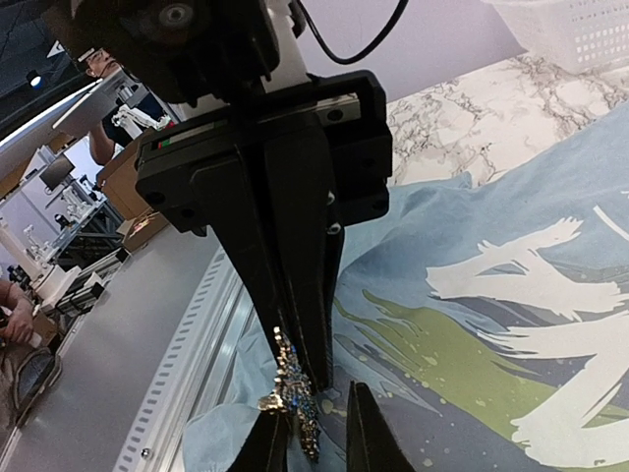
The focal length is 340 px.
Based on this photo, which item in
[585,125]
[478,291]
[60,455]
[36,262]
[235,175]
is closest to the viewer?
[235,175]

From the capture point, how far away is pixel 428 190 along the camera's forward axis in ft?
0.89

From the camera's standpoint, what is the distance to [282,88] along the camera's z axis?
4.85 inches

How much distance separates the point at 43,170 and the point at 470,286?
3880mm

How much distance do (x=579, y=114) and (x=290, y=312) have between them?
1.135 ft

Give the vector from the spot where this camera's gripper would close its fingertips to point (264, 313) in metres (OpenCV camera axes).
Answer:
(-0.013, -0.028, 0.004)

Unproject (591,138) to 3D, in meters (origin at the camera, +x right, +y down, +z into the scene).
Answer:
(0.240, -0.080, 0.208)

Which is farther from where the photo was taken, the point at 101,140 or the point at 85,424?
the point at 101,140

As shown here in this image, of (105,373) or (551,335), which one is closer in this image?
(551,335)

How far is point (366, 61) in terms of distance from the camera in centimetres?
55.6

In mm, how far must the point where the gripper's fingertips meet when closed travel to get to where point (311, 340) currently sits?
21

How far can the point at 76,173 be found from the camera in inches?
119.80

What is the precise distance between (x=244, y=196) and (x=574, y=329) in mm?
171

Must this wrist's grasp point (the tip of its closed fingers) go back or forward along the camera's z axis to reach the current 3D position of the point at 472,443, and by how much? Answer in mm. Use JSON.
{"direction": "forward", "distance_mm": 27}

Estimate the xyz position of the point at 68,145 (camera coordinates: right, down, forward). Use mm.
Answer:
(-2701, -997, 3100)

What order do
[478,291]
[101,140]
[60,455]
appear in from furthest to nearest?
1. [101,140]
2. [60,455]
3. [478,291]

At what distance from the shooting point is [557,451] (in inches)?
3.82

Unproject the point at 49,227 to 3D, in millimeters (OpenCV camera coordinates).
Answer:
(-2824, -60, 2986)

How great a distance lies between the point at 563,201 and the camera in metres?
0.19

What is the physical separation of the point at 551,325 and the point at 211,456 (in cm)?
19.9

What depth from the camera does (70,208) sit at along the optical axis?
111.53 inches

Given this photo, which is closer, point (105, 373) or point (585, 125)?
point (585, 125)

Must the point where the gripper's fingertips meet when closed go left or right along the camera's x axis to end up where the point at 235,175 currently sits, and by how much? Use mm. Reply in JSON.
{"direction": "left", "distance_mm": 24}

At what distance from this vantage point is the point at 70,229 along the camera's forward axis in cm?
278.1

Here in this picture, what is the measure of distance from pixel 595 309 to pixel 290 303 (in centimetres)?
16.2

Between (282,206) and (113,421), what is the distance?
34.3 cm

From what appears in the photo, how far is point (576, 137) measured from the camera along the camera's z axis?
221mm
